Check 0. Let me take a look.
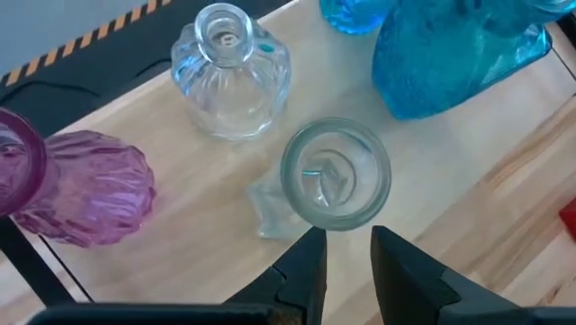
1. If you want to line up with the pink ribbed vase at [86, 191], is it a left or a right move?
Left.
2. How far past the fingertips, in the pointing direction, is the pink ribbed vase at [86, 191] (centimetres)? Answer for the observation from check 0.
~3.9 centimetres.
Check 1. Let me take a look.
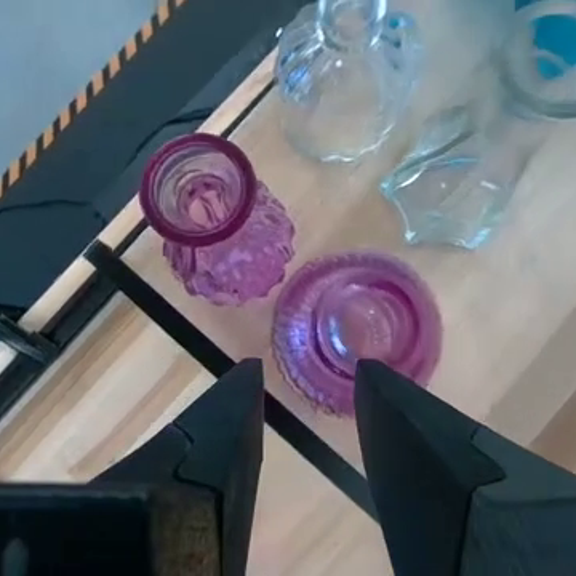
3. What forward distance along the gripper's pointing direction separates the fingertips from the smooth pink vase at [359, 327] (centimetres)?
~4.1 centimetres.
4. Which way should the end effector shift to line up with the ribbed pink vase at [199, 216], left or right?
Left.
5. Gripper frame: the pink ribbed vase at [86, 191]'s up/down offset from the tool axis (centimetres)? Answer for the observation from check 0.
0.2 centimetres up.
